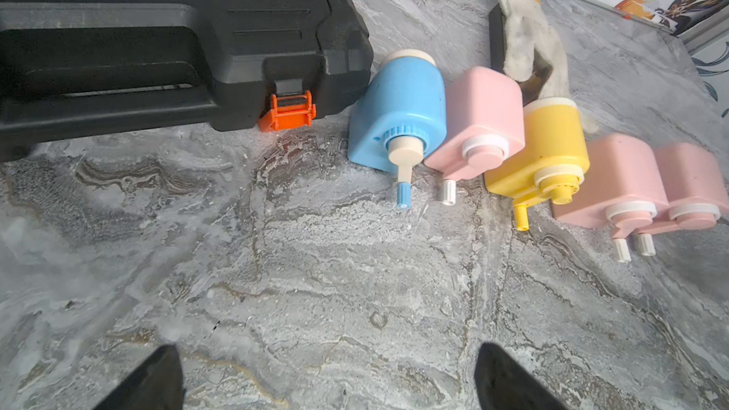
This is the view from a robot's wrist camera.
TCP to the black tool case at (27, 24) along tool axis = 5.7in
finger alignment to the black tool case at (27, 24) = left: 6.6in, up: 2.6in
